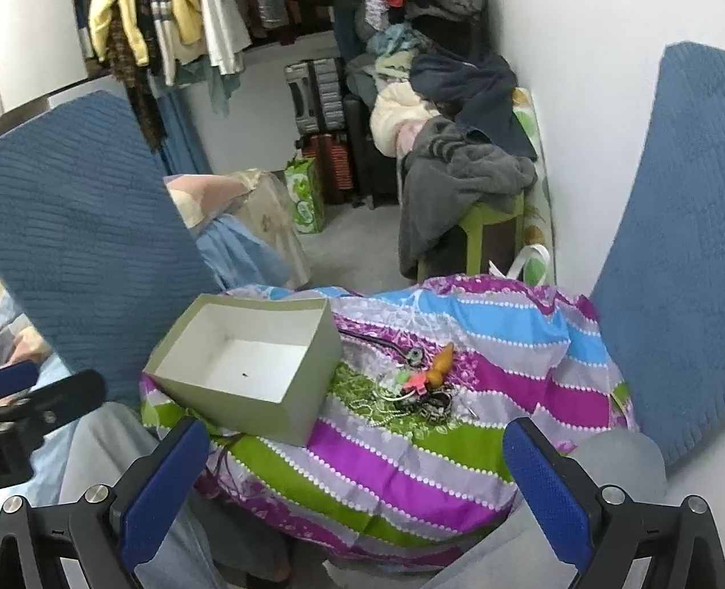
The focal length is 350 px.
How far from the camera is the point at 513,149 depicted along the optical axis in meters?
0.92

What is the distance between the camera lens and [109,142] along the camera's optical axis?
41.5cm

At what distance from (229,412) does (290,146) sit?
2.28 m

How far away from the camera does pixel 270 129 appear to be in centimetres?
223.1

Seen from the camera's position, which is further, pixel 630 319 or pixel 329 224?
pixel 329 224

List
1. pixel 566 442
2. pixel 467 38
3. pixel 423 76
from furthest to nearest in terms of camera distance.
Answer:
pixel 467 38
pixel 423 76
pixel 566 442

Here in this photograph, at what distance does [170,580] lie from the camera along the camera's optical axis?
197 mm

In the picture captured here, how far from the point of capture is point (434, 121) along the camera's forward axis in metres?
0.95

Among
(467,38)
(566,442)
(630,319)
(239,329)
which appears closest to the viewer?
(566,442)

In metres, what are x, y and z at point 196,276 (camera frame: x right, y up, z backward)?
(-0.319, 0.038, -0.624)

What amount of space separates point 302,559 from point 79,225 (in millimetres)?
784

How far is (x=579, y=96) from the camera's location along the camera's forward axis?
59.3 cm

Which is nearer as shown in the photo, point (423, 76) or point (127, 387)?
point (127, 387)

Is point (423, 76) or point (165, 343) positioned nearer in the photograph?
point (165, 343)

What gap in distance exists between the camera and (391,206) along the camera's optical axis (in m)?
1.86

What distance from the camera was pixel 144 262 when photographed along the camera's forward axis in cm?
49.8

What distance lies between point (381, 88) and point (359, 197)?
63.8cm

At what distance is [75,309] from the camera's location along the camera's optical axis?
0.36 metres

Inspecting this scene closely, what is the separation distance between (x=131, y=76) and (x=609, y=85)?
5.626ft

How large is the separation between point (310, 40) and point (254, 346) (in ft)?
6.71

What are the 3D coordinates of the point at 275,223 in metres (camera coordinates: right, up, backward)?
(-0.261, 0.217, -1.033)

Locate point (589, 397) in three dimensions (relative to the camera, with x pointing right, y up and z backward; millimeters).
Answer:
(322, -139, -406)

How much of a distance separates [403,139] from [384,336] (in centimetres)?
90.6
